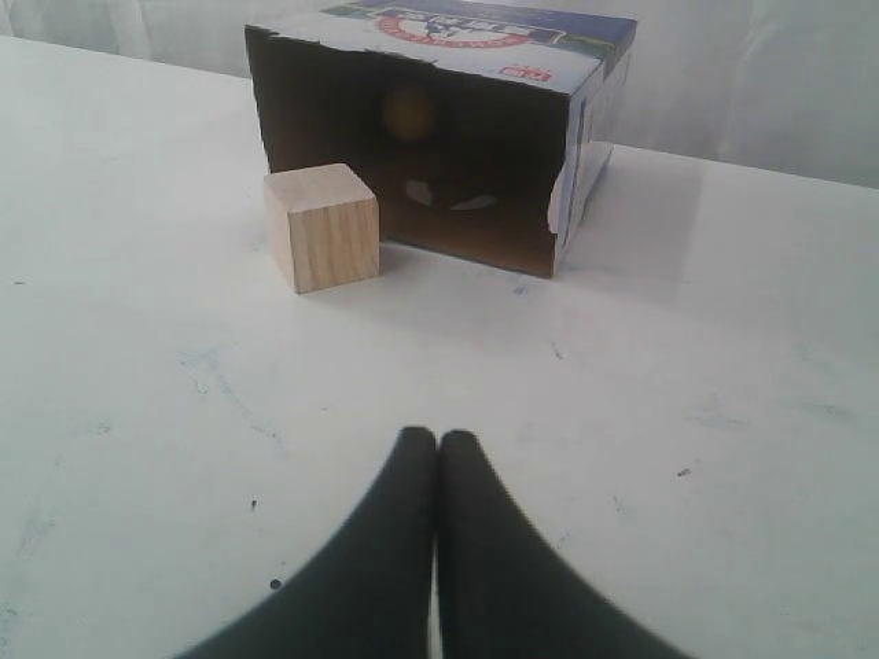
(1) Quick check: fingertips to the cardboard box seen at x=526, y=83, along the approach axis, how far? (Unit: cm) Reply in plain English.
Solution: To be level with the cardboard box seen at x=526, y=83, the gripper must still advance 33.1 cm.
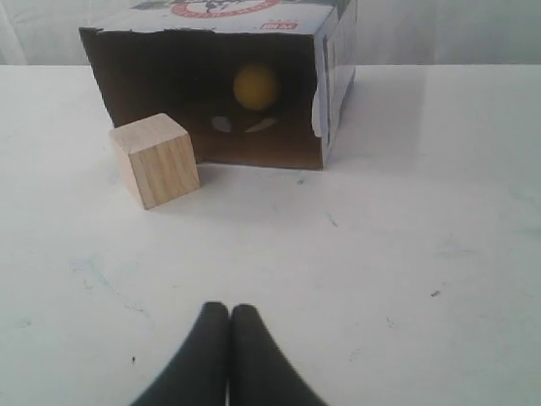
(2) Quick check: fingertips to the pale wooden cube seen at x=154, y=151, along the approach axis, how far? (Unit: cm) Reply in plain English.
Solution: To be level with the pale wooden cube seen at x=154, y=151, the gripper must still advance 31.8 cm.
